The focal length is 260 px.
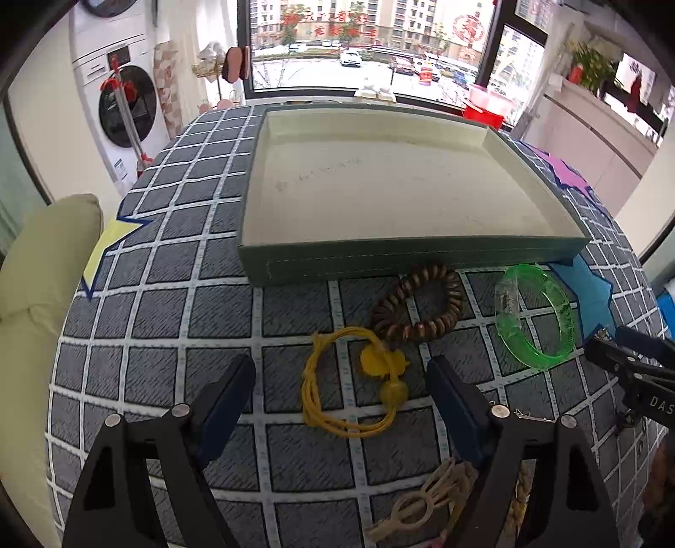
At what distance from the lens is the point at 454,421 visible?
2.99 inches

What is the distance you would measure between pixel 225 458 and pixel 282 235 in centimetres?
13.4

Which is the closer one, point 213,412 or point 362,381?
point 213,412

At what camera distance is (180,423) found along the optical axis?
6.0cm

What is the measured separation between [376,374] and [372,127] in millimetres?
258

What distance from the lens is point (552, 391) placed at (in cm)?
11.6

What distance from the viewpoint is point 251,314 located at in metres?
0.14

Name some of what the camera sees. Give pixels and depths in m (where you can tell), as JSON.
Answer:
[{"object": "green tray", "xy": [414, 261], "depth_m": 0.143}, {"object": "yellow cord bracelet", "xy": [337, 392]}, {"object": "brown bead bracelet", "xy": [417, 304]}, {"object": "clear green bangle", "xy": [536, 316]}, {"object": "cream hair clip", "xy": [422, 501], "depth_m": 0.085}]

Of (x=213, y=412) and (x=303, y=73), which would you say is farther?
(x=303, y=73)

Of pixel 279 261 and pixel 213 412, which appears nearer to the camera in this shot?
pixel 213 412

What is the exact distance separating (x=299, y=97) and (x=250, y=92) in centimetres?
36.9

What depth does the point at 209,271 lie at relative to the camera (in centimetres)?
14.7

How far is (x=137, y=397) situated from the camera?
0.10 m

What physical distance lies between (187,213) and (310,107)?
0.563 ft

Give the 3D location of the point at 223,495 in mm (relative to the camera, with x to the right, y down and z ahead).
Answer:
(-54, 96, 83)

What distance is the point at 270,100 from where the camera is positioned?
4.882 feet

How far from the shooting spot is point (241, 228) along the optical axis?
124 millimetres

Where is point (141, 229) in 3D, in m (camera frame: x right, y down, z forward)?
(-0.165, -0.049, 0.165)
